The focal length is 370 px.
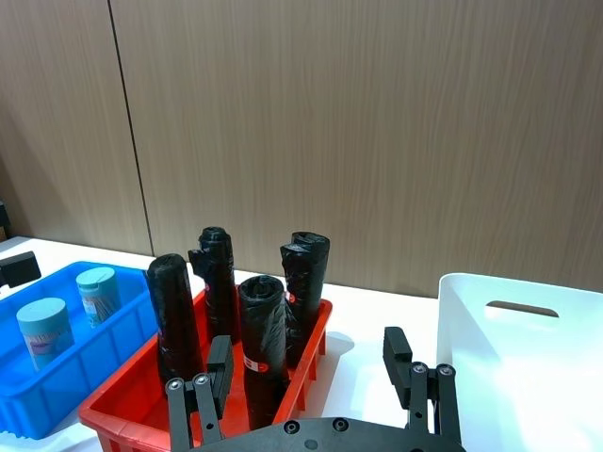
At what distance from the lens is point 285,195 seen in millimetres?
631

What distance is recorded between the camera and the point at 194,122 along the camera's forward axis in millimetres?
632

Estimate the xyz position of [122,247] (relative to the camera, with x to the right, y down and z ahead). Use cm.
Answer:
(-37.5, 4.4, 78.5)

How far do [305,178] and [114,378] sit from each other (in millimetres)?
389

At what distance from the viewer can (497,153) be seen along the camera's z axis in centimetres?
51.3

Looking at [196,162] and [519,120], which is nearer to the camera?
[519,120]

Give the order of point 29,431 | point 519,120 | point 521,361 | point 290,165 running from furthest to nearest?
point 290,165 → point 519,120 → point 521,361 → point 29,431

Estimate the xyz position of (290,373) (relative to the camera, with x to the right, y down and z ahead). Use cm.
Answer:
(-1.1, 18.2, 45.8)

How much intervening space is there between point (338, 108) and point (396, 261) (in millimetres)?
263

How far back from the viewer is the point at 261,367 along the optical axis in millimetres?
339

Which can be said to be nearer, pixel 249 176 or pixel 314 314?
pixel 314 314

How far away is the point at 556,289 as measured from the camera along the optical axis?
0.423 m

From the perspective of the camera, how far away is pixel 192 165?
0.663 metres

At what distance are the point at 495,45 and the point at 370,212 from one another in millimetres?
280

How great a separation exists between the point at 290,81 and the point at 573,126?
1.271 ft

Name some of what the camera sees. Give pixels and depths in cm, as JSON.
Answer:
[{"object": "cotton swabs", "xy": [42, 330], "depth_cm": 42.3}]

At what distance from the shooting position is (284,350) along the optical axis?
1.155ft

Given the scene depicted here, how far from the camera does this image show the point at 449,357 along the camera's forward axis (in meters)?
0.475
